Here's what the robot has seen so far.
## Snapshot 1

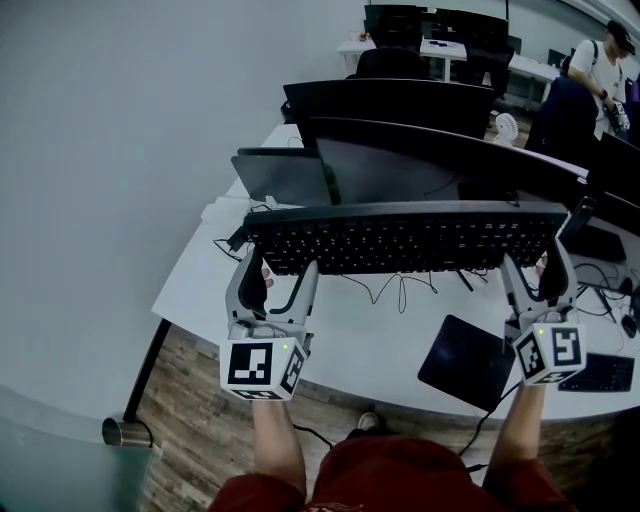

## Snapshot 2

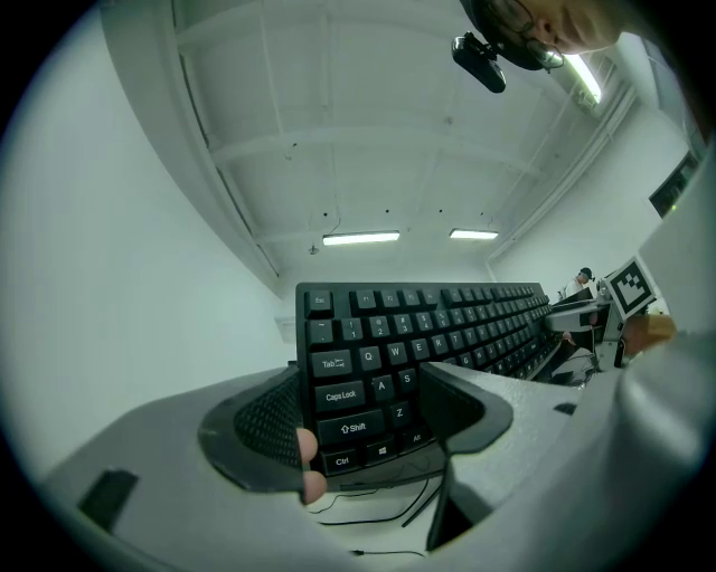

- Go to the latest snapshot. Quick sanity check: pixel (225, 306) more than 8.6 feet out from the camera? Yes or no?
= No.
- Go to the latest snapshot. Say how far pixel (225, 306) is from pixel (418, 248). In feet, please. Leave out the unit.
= 12.1
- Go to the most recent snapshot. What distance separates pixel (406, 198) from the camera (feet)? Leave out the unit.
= 8.6
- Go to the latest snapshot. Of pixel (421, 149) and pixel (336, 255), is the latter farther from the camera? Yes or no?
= Yes.
